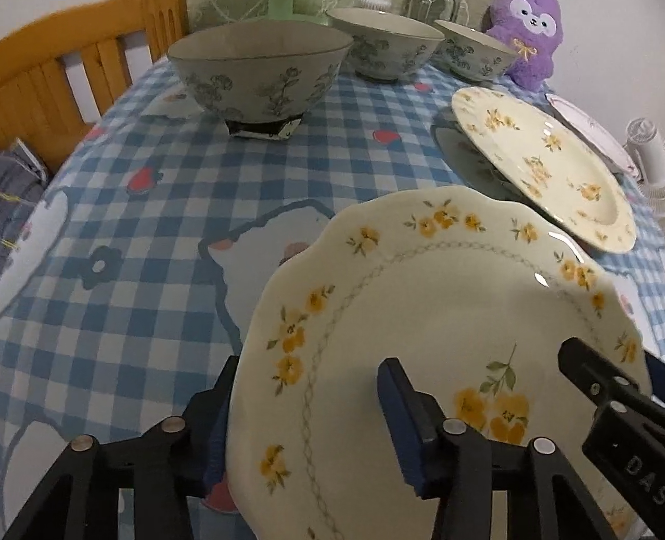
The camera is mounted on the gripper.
**Question:** is the worktop at 141,230 closer than 74 mm to the camera
a: Yes
b: No
**Answer:** b

**Question:** Tell me the distance from the viewpoint to the scalloped plate at 438,334.
a: 522 mm
b: 139 mm
c: 335 mm
d: 216 mm
**Answer:** b

**Question:** Between pixel 276,174 and pixel 61,294, what's closest to the camera?
a: pixel 276,174
b: pixel 61,294
**Answer:** b

**Question:** Give the depth of pixel 247,503 relative to the camera.
a: 71 mm
b: 125 mm
**Answer:** a

**Question:** Can you tell how far pixel 403,356 is from the camera?
a: 131 mm
b: 63 mm
**Answer:** a

**Question:** Compared with pixel 511,381, is pixel 467,449 farther from the camera?
a: Yes
b: No
**Answer:** b

**Question:** If you measured straight from the worktop at 141,230 to pixel 467,449 with a ruler, what would you get?
a: 363 mm
b: 183 mm
c: 718 mm
**Answer:** b

